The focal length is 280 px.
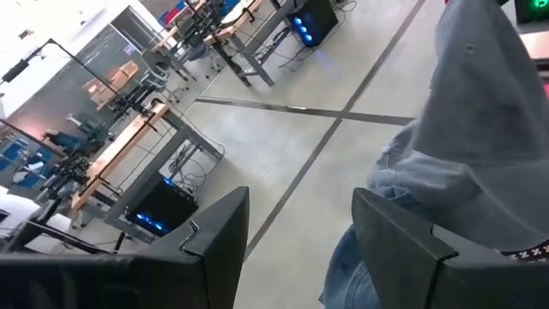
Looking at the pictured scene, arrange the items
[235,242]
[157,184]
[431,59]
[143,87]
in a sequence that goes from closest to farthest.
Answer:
[235,242]
[431,59]
[157,184]
[143,87]

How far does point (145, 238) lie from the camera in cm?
284.6

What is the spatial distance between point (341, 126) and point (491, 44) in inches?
83.54

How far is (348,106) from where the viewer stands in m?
2.404

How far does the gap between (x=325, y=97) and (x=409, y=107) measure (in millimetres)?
911

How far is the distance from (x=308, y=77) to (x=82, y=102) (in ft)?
9.990

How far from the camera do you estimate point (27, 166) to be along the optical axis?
346.5 cm

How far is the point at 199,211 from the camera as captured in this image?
2708 mm

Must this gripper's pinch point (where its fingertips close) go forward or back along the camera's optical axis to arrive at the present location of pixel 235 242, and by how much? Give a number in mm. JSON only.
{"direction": "back", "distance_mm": 27}

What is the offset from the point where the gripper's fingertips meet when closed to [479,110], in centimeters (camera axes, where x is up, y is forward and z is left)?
(5.2, 8.8, -13.6)

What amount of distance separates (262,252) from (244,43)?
8.033 feet

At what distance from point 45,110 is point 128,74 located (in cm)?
113.6

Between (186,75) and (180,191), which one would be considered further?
(186,75)

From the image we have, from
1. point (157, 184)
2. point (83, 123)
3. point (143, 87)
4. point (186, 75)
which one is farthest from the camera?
point (186, 75)

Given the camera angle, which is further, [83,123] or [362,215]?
[83,123]

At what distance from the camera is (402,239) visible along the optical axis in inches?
2.79

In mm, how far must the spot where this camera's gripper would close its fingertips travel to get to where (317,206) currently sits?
1807

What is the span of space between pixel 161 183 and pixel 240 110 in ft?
5.037

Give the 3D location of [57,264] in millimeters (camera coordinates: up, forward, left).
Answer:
(-14, 35, 28)

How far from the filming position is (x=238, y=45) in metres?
3.202

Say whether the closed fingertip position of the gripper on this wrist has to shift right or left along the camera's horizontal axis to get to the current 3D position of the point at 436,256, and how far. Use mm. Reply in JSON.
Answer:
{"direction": "right", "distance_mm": 24}

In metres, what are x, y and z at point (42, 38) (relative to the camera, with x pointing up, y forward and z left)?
(1.593, 3.697, 3.147)

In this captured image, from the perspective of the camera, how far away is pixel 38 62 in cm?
338.4

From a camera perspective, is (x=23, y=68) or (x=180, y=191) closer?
(x=180, y=191)

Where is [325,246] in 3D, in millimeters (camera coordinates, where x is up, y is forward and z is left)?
(-527, 1625, -288)

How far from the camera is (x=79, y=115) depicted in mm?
3735

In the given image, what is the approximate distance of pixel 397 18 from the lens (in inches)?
111.88
